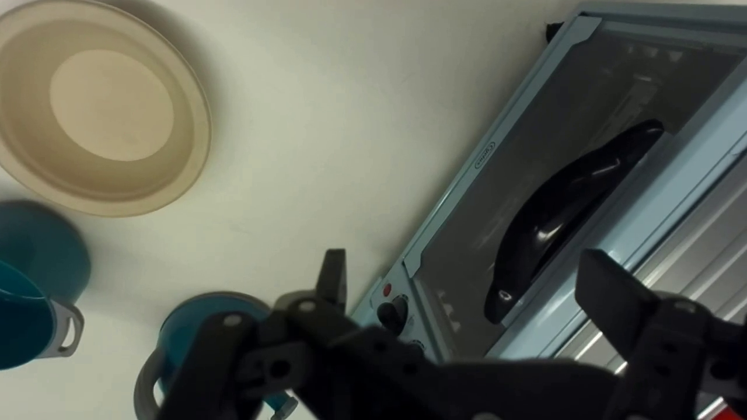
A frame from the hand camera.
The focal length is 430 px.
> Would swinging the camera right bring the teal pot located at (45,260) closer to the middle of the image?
no
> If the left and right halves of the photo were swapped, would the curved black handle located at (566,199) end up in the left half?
yes
